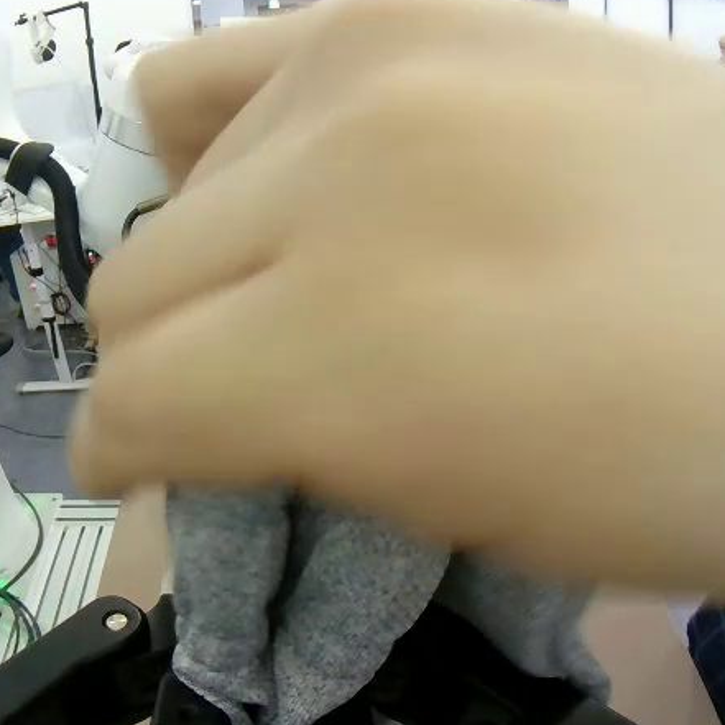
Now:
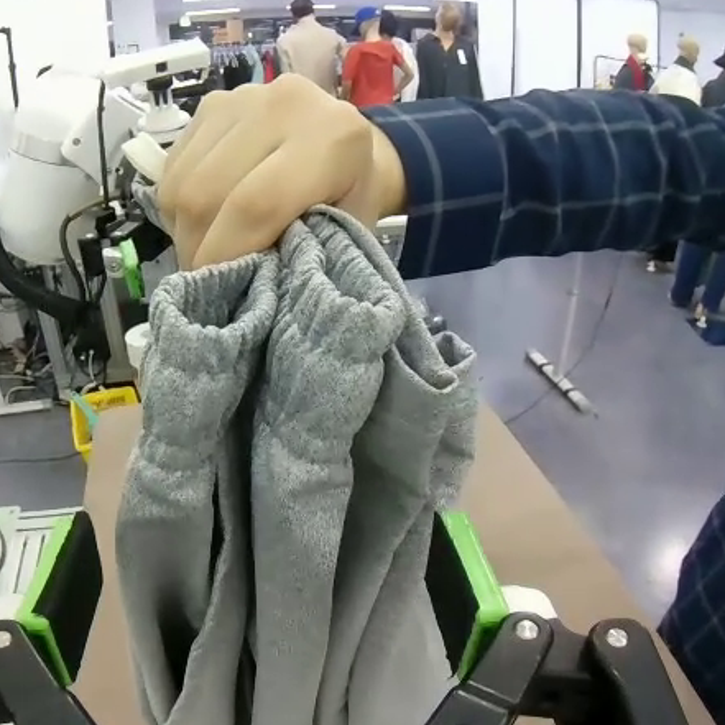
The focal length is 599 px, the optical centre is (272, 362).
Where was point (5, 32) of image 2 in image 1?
[83, 6]
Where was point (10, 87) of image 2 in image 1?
[88, 63]
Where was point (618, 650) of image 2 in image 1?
on the gripper
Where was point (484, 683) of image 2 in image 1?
on the gripper
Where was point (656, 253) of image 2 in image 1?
out of view
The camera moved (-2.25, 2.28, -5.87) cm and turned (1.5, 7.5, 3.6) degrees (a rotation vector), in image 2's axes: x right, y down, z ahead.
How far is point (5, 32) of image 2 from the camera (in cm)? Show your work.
Same point in image 1: (83, 6)
Lens distortion: too large to triangulate
Depth by eye ≈ 202.4 cm
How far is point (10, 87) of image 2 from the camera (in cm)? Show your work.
Same point in image 1: (88, 63)
Lens distortion: too large to triangulate
Depth by eye ≈ 218.2 cm
